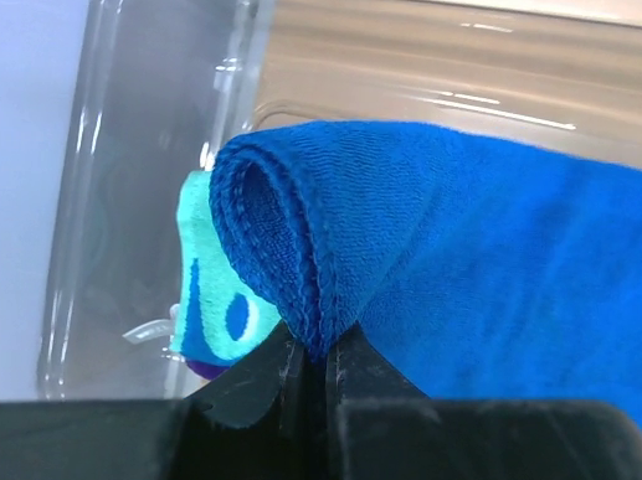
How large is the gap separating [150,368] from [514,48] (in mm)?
333

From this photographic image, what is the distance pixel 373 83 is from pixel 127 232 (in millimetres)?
188

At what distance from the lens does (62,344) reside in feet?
1.015

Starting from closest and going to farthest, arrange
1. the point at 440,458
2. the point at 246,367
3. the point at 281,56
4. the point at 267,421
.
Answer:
the point at 440,458 < the point at 267,421 < the point at 246,367 < the point at 281,56

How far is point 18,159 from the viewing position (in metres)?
0.271

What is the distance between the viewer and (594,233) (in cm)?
20.6

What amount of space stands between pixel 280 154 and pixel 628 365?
0.195 meters

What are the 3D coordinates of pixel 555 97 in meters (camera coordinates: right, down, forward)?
(0.134, -0.081, 0.272)

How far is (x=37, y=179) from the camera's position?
0.934 feet

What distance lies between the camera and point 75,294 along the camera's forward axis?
0.308 metres

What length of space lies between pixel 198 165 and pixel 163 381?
0.179 metres

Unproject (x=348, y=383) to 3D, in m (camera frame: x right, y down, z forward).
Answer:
(0.005, 0.025, 0.083)

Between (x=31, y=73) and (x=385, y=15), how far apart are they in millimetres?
206

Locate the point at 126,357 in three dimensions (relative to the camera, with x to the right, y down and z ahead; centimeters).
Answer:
(-13.9, 8.5, 35.0)

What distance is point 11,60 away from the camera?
255 millimetres

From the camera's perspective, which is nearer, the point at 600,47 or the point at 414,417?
the point at 414,417

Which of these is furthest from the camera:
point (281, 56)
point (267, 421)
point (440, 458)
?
point (281, 56)

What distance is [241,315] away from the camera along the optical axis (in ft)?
1.036

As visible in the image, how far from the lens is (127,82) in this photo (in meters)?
0.294

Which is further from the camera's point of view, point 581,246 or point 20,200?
point 20,200

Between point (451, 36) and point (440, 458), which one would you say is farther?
point (451, 36)

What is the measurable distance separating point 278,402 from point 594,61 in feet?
0.902

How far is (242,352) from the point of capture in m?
0.315
